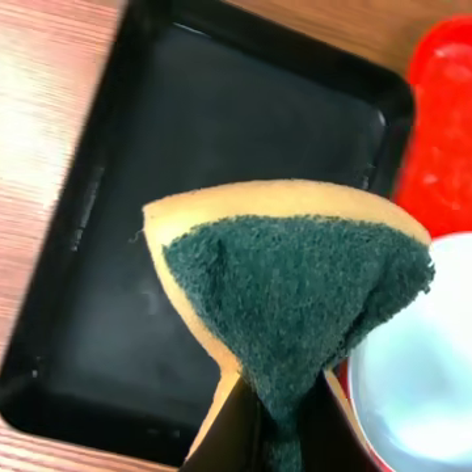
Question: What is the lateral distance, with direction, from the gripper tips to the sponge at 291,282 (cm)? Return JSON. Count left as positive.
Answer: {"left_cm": -0.2}

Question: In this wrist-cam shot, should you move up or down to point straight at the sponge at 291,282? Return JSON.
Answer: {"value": "up"}

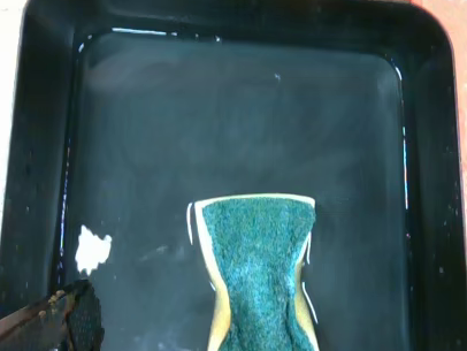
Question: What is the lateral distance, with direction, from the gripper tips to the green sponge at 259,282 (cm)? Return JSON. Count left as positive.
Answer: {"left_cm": 1.0}

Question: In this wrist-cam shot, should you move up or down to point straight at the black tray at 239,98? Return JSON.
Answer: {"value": "up"}

